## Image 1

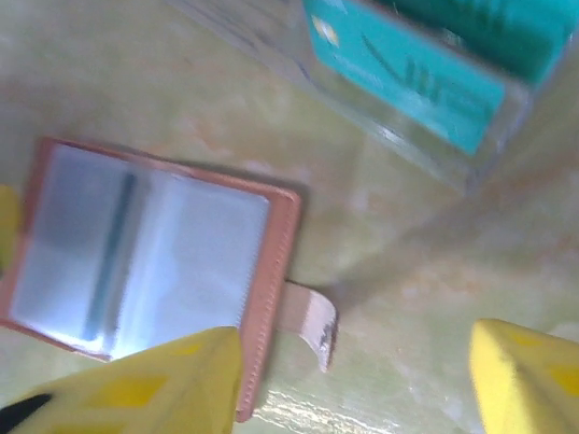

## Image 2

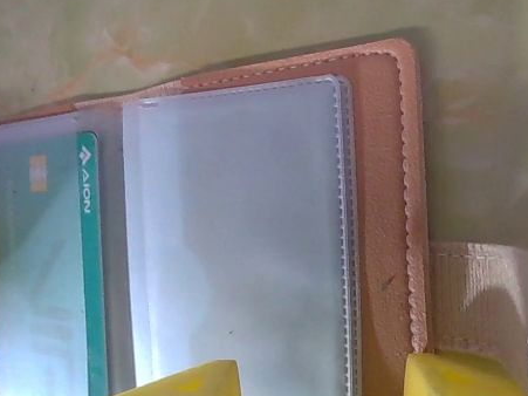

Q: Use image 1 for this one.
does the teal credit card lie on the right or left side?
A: right
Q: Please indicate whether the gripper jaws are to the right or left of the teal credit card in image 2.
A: right
